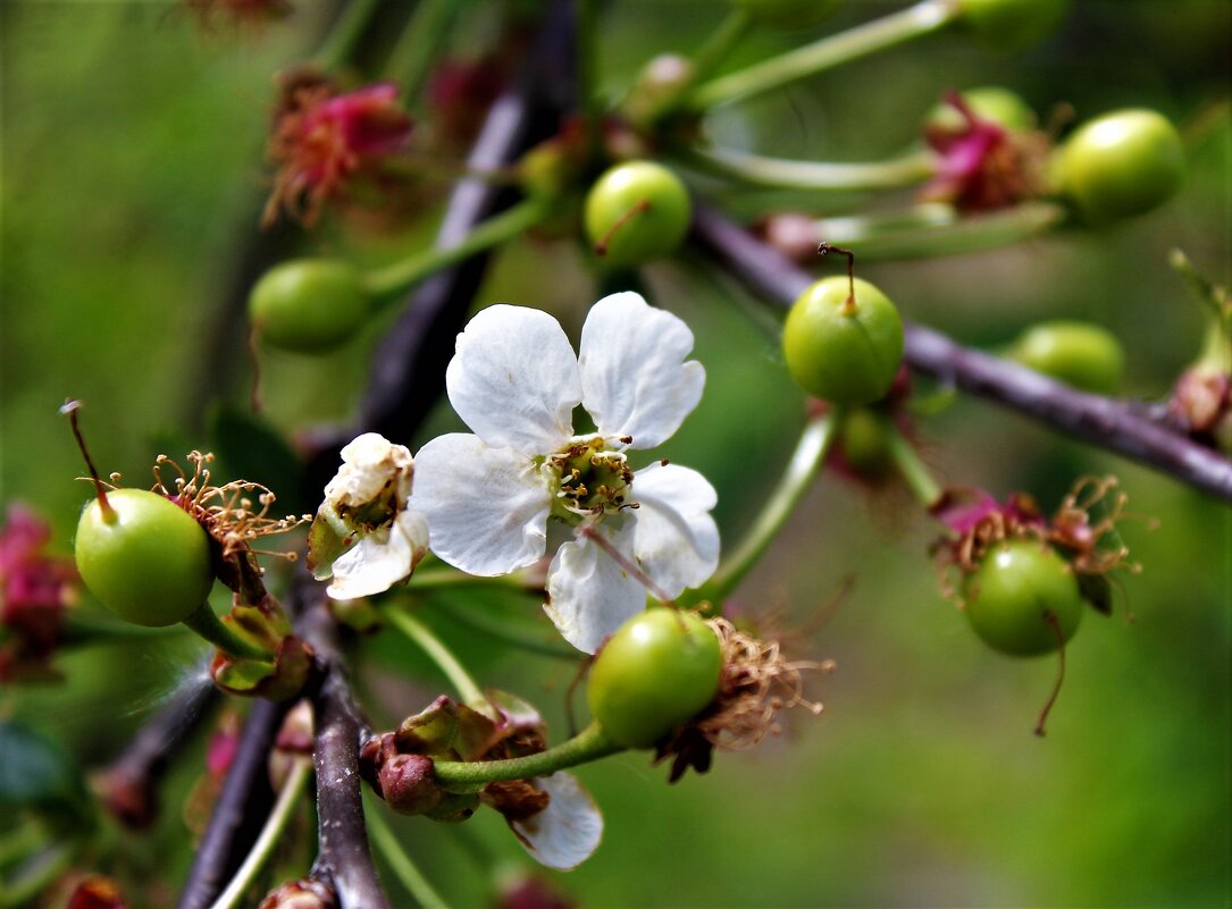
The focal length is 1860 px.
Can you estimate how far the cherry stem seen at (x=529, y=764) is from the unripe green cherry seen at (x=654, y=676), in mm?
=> 9 mm
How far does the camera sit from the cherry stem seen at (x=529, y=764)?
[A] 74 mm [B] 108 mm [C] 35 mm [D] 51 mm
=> B
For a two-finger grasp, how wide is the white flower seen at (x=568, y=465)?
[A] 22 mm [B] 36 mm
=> A
